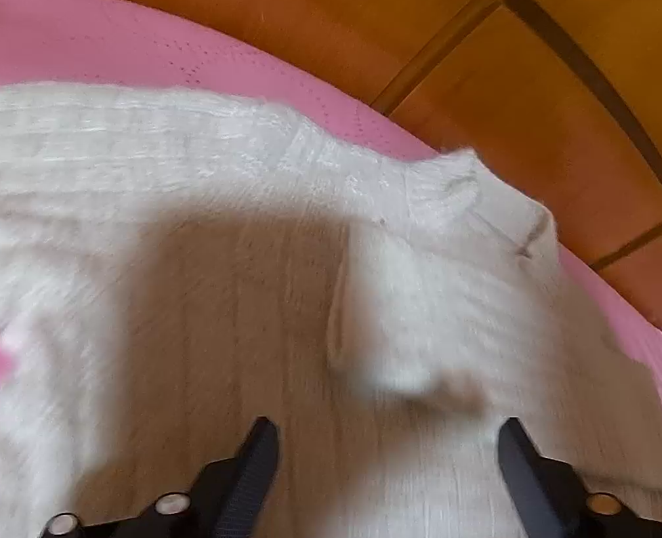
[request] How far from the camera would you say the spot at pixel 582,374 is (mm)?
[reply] 242 mm
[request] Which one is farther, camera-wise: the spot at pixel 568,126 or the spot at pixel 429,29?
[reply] the spot at pixel 568,126
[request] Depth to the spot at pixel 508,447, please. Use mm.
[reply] 94 mm
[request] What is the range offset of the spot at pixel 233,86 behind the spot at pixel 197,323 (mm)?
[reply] 118 mm
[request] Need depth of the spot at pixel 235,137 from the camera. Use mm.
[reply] 179 mm
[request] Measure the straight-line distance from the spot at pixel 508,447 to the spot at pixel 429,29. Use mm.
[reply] 316 mm
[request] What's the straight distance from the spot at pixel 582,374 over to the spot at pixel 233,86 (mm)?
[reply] 312 mm
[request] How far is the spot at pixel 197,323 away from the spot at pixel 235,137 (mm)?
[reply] 93 mm
